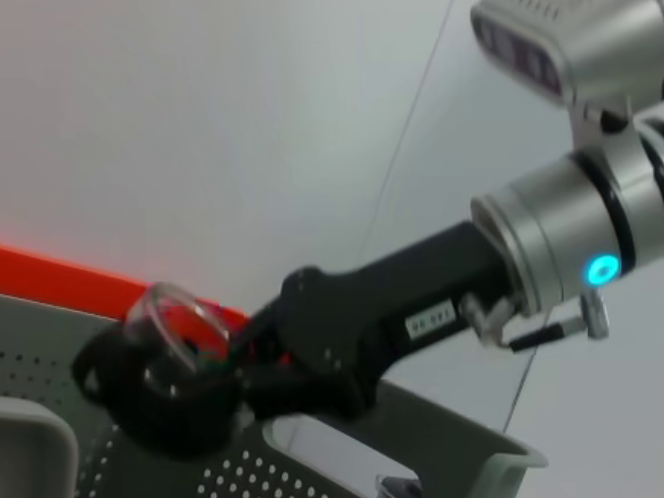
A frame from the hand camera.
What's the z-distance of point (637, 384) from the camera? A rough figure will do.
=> About 93 cm.
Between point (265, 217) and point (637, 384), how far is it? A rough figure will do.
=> About 50 cm.
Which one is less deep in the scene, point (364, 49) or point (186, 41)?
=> Point (186, 41).
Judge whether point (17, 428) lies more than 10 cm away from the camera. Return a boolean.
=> True
